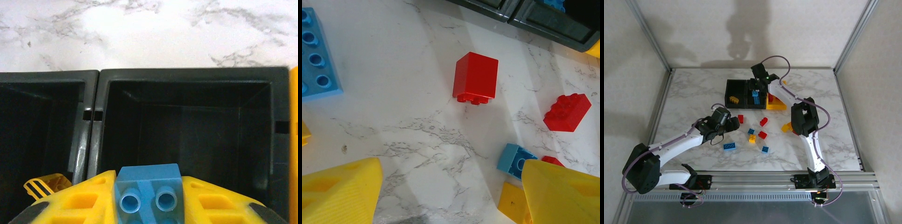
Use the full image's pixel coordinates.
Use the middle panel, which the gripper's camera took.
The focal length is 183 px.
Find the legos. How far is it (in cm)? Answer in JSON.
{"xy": [475, 77], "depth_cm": 16.7}
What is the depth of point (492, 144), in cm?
20.6
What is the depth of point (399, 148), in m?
0.17
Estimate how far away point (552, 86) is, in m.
0.24
